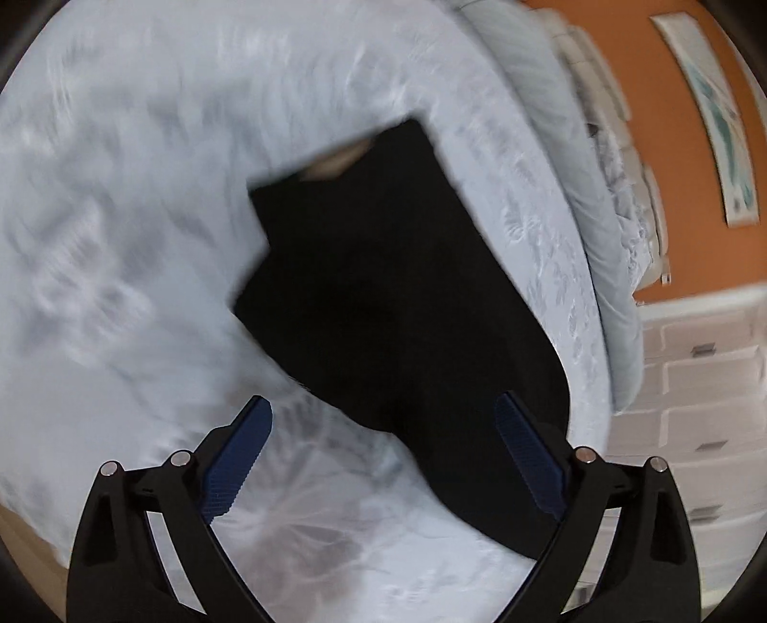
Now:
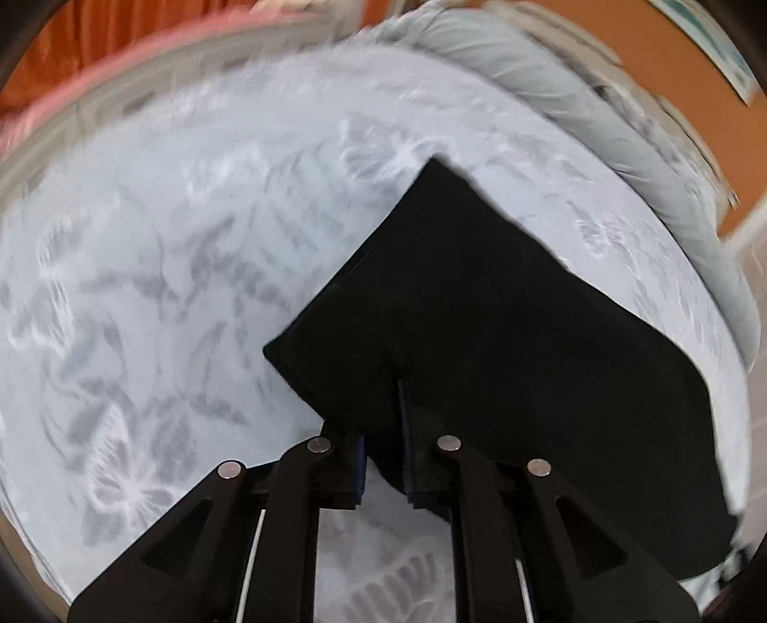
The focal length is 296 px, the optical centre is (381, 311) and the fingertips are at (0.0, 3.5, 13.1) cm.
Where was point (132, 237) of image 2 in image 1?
[156, 70]
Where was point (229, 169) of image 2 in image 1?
[258, 45]
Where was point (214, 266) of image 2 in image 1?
[223, 119]
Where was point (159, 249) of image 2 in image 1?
[179, 90]
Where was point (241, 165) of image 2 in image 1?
[268, 45]
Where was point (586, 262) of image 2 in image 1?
[498, 240]
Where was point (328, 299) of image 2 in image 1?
[305, 183]
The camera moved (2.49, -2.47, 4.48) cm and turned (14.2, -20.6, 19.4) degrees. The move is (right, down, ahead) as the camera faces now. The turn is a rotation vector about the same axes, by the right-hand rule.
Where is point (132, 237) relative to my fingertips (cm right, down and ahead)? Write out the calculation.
Match in image 1: (156, 70)
Lens distortion: too large to triangulate
Depth by eye ≈ 13.8 cm
Right of the camera ≈ -16.4 cm
Down from the camera ≈ -4.9 cm
From the fingertips = (right, down, depth) − fingertips = (-16.4, -4.9, 13.8) − (0.0, 3.5, 13.1) = (-16.4, -8.4, 0.7) cm
If I closed now, would that point be between the fingertips? no
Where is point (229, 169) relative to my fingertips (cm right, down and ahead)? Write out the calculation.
Match in image 1: (258, 45)
Lens distortion: too large to triangulate
Depth by eye ≈ 18.3 cm
Right of the camera ≈ -11.5 cm
Down from the camera ≈ -10.7 cm
From the fingertips = (right, down, depth) − fingertips = (-11.5, -10.7, 18.3) − (0.0, 3.5, 13.1) = (-11.5, -14.2, 5.2) cm
If I closed now, would that point be between the fingertips? no
